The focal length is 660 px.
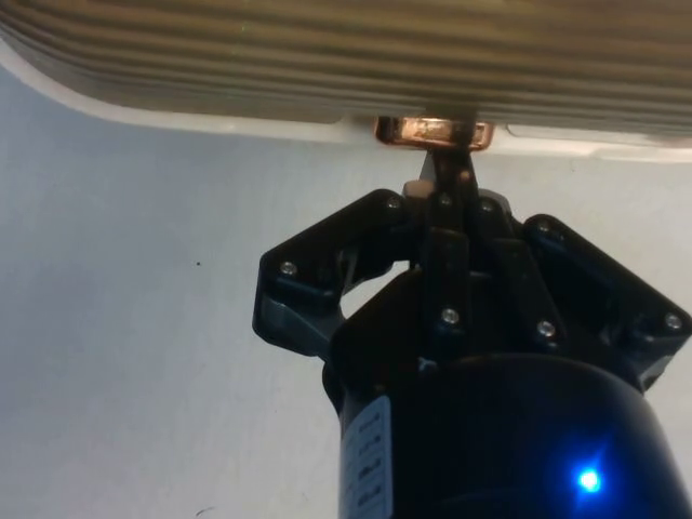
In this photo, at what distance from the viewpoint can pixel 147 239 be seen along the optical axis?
0.415 meters

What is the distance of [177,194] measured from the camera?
40.5 centimetres

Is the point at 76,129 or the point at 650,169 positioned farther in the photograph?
the point at 650,169

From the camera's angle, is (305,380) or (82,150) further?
(305,380)

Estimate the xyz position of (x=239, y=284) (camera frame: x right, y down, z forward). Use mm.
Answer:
(-72, 9, 437)

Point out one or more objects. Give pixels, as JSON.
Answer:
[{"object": "small copper handle", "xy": [433, 133]}]

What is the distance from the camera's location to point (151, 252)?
420mm

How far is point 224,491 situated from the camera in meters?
0.516

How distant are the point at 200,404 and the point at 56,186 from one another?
0.181 meters

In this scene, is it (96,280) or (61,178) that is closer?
(61,178)

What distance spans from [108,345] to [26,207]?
10.6 centimetres

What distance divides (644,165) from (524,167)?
80mm

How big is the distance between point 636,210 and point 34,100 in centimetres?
38.0

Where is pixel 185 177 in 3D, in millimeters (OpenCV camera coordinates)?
(-99, -57, 401)

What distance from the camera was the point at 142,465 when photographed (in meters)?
0.495

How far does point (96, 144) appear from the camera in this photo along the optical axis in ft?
1.266

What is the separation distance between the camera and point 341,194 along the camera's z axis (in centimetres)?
41.6

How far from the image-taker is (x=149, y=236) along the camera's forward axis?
0.415 metres
